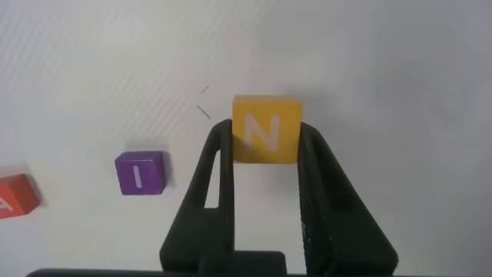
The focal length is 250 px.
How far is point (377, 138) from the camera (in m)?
0.179
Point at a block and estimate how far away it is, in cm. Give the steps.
Position in the image: (267, 115)
Edges: (233, 129), (299, 129)
Span in the image = 299 - 233 = 66 px
Actual span ≈ 2.9 cm
Depth = focal length × actual span / span in the image = 250 × 2.9 / 66 = 11.0 cm
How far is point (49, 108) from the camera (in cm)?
17.5
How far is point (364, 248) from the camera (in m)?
0.064
